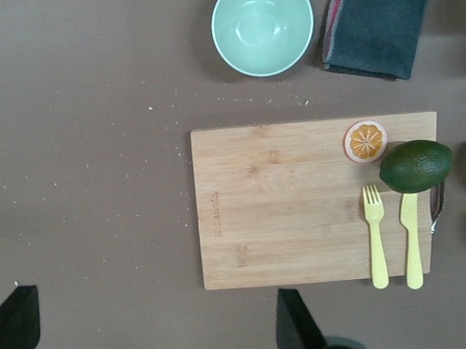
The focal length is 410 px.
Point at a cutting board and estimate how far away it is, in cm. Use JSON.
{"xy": [280, 199], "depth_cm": 55.8}
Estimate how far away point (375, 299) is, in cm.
60.2
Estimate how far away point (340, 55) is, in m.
0.507
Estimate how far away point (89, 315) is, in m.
0.622
